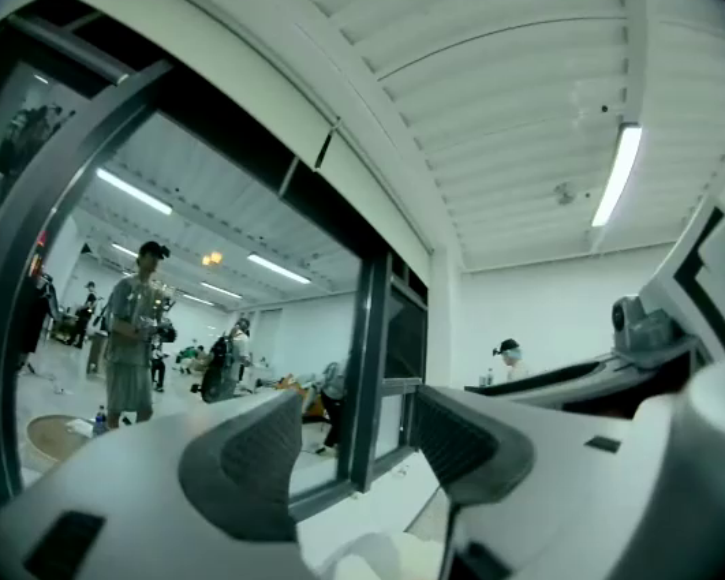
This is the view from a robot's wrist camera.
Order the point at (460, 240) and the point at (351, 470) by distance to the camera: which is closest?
point at (351, 470)

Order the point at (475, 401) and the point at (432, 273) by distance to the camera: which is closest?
point at (475, 401)

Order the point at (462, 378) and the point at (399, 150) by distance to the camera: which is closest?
point at (399, 150)

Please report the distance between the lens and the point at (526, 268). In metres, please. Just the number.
2.49

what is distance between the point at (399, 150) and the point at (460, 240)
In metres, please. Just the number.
1.64

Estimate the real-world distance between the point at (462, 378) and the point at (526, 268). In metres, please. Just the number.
1.81

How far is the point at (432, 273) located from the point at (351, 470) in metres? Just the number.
1.96

